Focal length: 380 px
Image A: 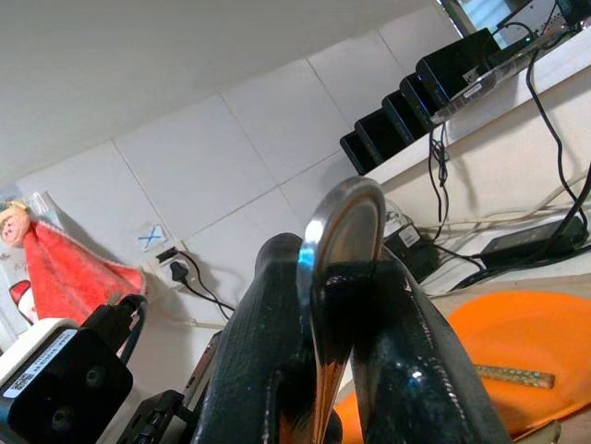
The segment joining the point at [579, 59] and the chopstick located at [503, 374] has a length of 34.0 cm.
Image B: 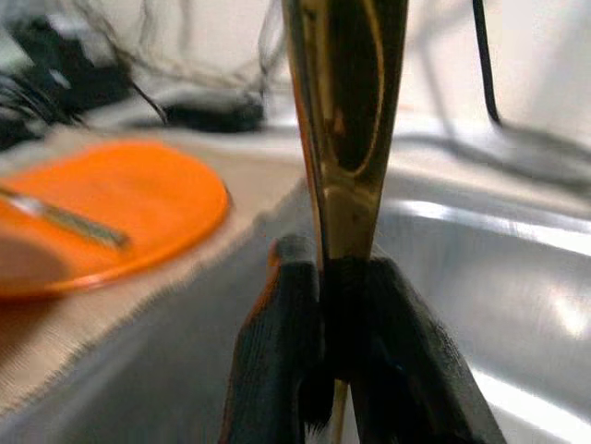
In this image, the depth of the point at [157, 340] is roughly 21.0 cm.
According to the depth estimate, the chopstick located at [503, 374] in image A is 33.0 cm from the camera.
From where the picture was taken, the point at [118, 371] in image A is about 16.0 cm away.
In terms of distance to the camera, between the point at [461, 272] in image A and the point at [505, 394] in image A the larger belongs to the point at [461, 272] in image A.
